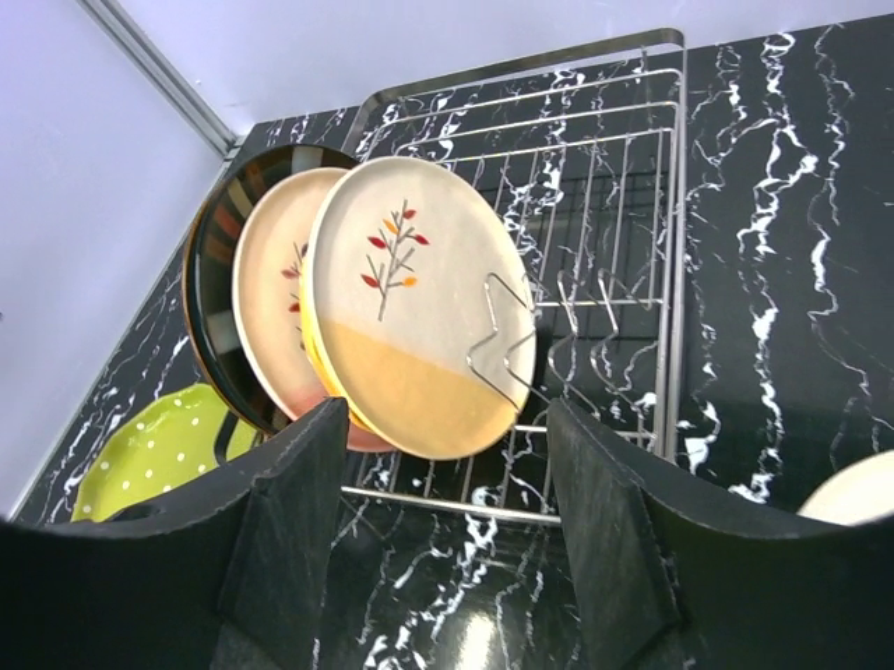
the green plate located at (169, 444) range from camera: 529 mm
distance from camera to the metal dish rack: 564 mm
